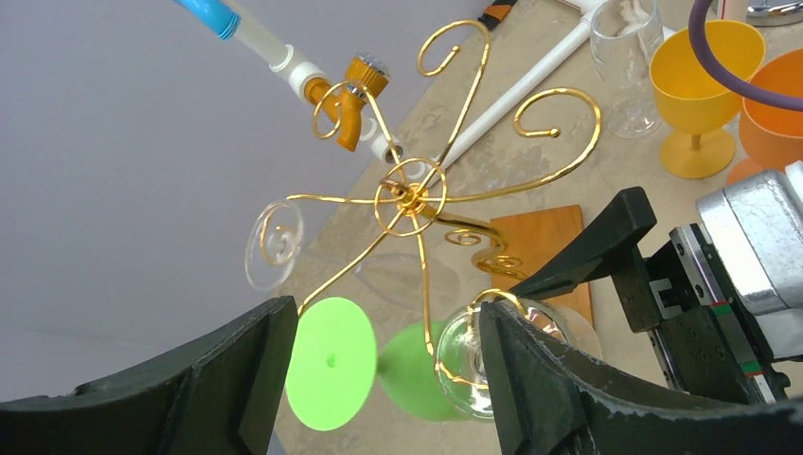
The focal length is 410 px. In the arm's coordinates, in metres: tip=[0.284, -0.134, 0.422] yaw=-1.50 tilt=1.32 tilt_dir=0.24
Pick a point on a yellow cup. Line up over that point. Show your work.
Yellow cup: at (698, 104)
Spot straight below the gripper: (586, 378)
Error right in the image: about 0.156 m
Error up in the image: about 0.210 m
Image right, in the arm's axes = (cos(yaw), sin(yaw)) = (cos(-1.50), sin(-1.50)) = (0.071, -0.997)
Image up, in the arm's axes = (-sin(yaw), cos(yaw)) = (0.997, 0.071)
Move = error right * image right + error up * image up = 0.156 * (0.071, -0.997) + 0.210 * (0.997, 0.071) = (0.220, -0.141) m
Target = tip + move = (0.284, -0.134) + (0.220, -0.141) = (0.504, -0.275) m
Distance to move = sqrt(0.220^2 + (-0.141)^2) = 0.261 m
Already lined up (within 0.02 m)? 0.261 >= 0.02, so no
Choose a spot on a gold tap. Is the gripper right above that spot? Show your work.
Gold tap: at (366, 70)
Spot straight below the gripper: (586, 378)
Error right in the image: about -0.092 m
Error up in the image: about 0.242 m
Image right, in the arm's axes = (cos(yaw), sin(yaw)) = (cos(-1.50), sin(-1.50)) = (0.071, -0.997)
Image up, in the arm's axes = (-sin(yaw), cos(yaw)) = (0.997, 0.071)
Move = error right * image right + error up * image up = -0.092 * (0.071, -0.997) + 0.242 * (0.997, 0.071) = (0.235, 0.109) m
Target = tip + move = (0.284, -0.134) + (0.235, 0.109) = (0.519, -0.025) m
Distance to move = sqrt(0.235^2 + 0.109^2) = 0.259 m
Lined up (within 0.02 m)? 0.259 >= 0.02, so no
